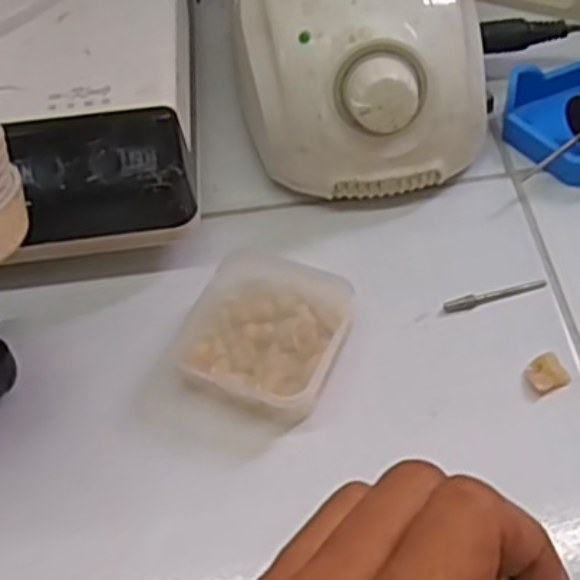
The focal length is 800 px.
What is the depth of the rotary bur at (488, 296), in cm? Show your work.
Edge pixels: (442, 310), (543, 280)
Actual size: about 4.3 cm
Size in the image = sqrt((543 - 442)^2 + (310 - 280)^2) = 105 px
Depth = focal length * actual size / size in the image = 800 * 4.3 / 105 = 32.8 cm
